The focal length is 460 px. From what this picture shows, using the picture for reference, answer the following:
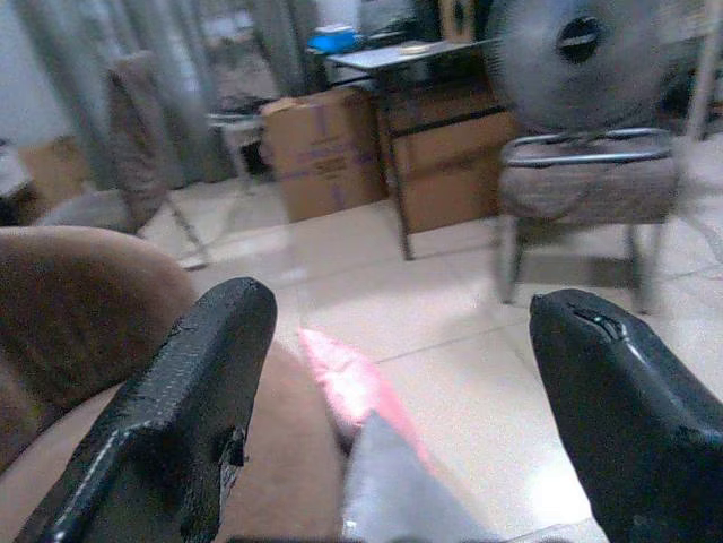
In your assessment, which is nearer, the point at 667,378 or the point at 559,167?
the point at 667,378

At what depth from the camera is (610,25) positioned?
39.77 inches

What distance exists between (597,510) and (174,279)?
2.785 feet

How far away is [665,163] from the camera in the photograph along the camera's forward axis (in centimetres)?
104.6

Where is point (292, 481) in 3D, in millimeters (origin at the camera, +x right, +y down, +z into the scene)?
(-91, 260, 577)

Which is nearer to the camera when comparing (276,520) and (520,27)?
(276,520)

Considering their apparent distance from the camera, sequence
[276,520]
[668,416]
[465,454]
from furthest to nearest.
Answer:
1. [465,454]
2. [276,520]
3. [668,416]

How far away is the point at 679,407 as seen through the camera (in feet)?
0.203

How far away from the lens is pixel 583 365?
0.078 metres

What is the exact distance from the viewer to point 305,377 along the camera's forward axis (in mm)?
758

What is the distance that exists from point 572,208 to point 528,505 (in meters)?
0.670

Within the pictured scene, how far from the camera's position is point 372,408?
0.700m

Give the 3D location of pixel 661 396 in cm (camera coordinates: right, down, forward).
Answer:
(4.1, 1.7, 6.4)

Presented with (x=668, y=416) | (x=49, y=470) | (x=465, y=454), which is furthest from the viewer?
(x=465, y=454)

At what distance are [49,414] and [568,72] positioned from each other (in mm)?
1258

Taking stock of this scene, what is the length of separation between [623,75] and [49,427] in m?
1.359

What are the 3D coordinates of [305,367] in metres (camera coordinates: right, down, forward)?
(-0.103, 0.163, 0.797)

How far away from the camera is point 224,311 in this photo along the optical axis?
0.086 metres

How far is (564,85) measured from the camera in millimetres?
1099

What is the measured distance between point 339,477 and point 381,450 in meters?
0.070

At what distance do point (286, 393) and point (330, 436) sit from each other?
93 millimetres

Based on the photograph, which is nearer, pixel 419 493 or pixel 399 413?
pixel 419 493

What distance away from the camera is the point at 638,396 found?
0.216 ft
